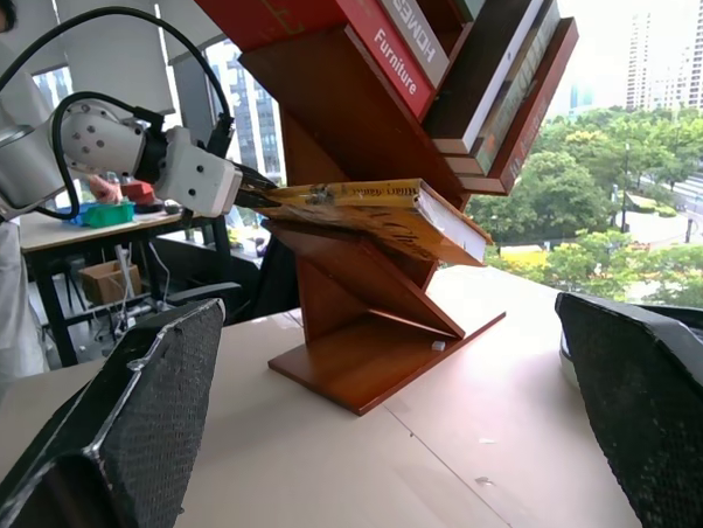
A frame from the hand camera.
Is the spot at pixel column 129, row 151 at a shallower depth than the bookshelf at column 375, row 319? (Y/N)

Y

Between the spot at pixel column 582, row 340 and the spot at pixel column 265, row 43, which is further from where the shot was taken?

the spot at pixel column 265, row 43

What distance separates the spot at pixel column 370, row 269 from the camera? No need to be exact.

around 51 cm

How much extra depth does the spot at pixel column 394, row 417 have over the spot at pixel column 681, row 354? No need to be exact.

around 38 cm

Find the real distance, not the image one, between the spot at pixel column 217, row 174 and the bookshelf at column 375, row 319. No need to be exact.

around 35 cm

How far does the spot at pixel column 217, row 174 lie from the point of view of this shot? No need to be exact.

around 38 cm

